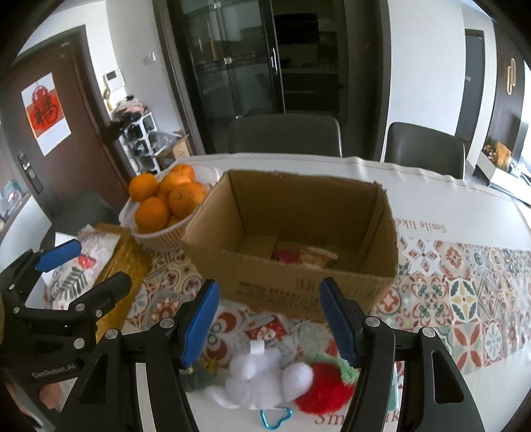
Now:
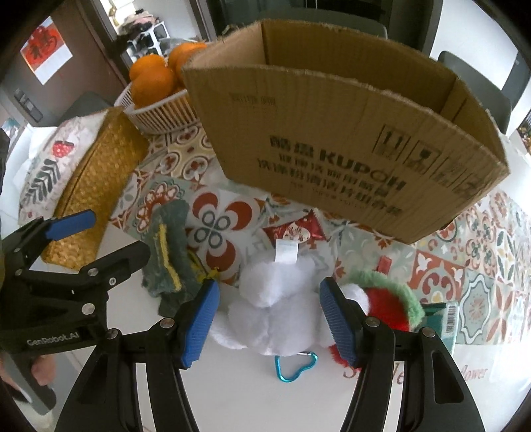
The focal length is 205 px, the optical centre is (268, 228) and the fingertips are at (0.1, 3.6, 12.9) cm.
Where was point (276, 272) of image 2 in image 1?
[251, 359]
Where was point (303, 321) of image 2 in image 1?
[272, 387]
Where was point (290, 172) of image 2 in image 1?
[256, 297]
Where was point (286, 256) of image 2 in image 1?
[257, 350]
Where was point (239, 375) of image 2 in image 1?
[236, 427]
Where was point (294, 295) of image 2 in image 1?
[264, 371]
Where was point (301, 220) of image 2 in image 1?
[269, 324]
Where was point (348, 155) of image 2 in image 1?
[285, 290]
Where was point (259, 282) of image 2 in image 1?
[241, 365]
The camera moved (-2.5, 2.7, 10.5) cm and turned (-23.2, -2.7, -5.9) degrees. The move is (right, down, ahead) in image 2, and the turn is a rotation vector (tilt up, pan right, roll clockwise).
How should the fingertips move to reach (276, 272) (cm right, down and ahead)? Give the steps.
Same point in image 1: (251, 359)
Lens distortion: too large to triangulate
Depth: about 14.0 cm
Right of the camera = (x - centre x) * depth / focal length = (276 - 268) * 14.0 / 205 = 0.5 cm
Down from the camera = (y - centre y) * depth / focal length = (272 - 228) * 14.0 / 205 = 3.0 cm
From the fingertips = (right, down, depth) - fingertips = (0.5, 3.0, 14.0) - (0.1, 3.6, 12.9) = (0.4, -0.6, 1.1) cm
Is that point where the fingertips would close? maybe
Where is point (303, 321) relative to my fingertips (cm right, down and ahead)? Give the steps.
Same point in image 1: (272, 387)
Lens distortion: too large to triangulate
Depth: about 13.5 cm
Right of the camera: about 2.5 cm
Down from the camera: about 6.7 cm
From the fingertips = (right, down, depth) - fingertips = (2.5, 6.7, 13.5) - (0.1, 3.6, 12.9) = (2.4, 3.1, 0.6) cm
Is that point where the fingertips would close? no
